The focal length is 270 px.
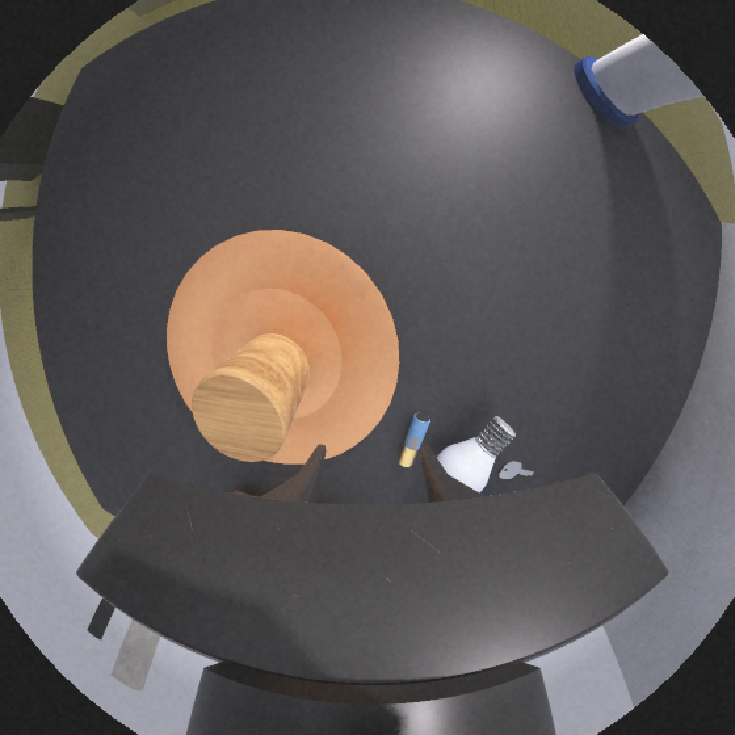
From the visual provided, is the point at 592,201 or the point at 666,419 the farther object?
the point at 666,419

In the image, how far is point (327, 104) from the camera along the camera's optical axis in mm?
129

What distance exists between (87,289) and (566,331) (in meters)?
0.49

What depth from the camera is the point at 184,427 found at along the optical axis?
0.749ft

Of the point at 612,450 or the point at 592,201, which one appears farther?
the point at 612,450

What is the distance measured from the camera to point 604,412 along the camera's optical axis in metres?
0.23

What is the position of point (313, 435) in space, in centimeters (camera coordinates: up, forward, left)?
(-5.6, 21.7, 4.6)

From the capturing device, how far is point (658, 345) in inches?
7.92

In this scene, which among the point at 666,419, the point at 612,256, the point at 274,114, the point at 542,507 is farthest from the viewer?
the point at 666,419

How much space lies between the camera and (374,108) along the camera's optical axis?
131mm

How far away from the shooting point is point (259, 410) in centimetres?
12.8

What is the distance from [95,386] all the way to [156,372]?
13.5 cm

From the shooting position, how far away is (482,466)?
0.19 meters

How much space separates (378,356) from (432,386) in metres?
0.06

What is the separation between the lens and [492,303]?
18.8cm

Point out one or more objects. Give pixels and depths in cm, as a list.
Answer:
- battery [414, 440]: 21.6 cm
- bulb [477, 454]: 19.7 cm
- plate [302, 311]: 18.6 cm
- cylinder [252, 398]: 12.5 cm
- key [513, 469]: 24.9 cm

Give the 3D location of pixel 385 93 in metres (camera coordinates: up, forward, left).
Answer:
(0.203, 0.126, -0.013)

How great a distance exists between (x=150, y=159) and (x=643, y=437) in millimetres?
715
